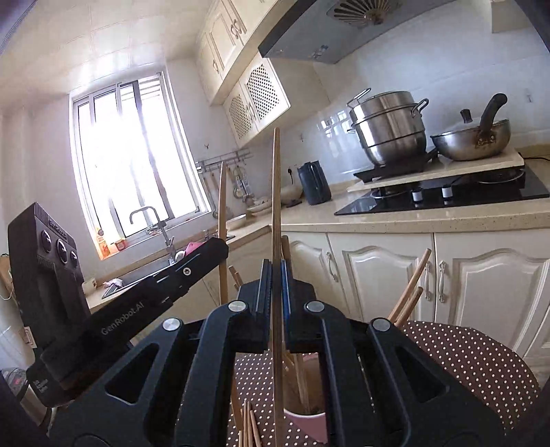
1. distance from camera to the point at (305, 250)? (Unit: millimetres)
Approx. 934 millimetres.
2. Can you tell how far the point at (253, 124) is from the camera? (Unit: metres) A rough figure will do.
Approx. 1.36 metres.
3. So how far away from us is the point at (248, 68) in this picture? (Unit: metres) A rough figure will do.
Approx. 1.14 metres.
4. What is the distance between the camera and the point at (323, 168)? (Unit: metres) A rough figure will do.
Approx. 1.45 metres.
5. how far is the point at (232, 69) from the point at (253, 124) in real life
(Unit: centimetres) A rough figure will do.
Approx. 42 centimetres.
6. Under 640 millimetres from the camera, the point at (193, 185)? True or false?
False.
